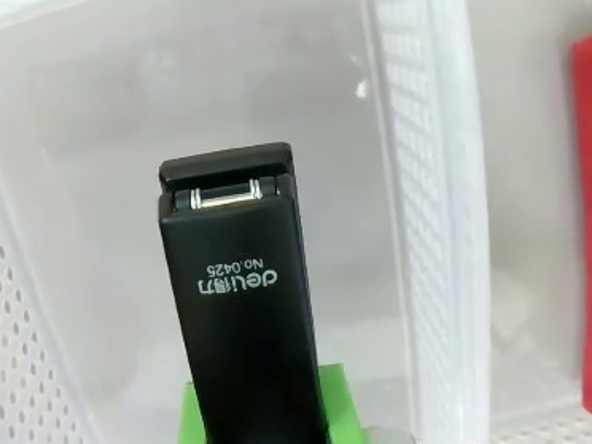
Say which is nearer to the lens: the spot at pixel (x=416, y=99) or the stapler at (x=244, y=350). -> The closer one is the stapler at (x=244, y=350).
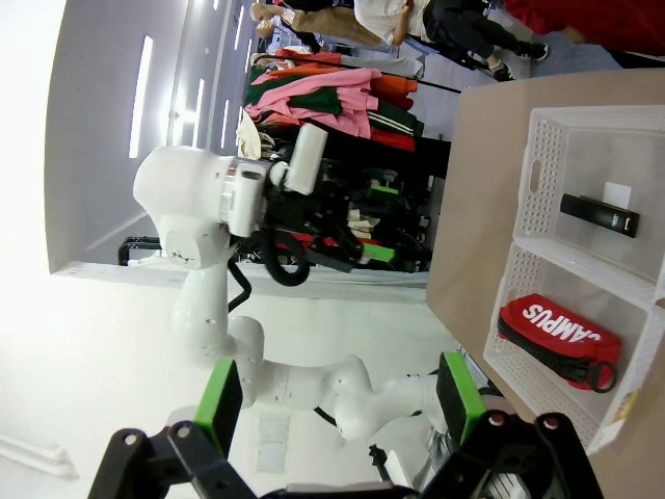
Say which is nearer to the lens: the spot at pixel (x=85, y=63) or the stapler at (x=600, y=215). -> The closer one is the stapler at (x=600, y=215).
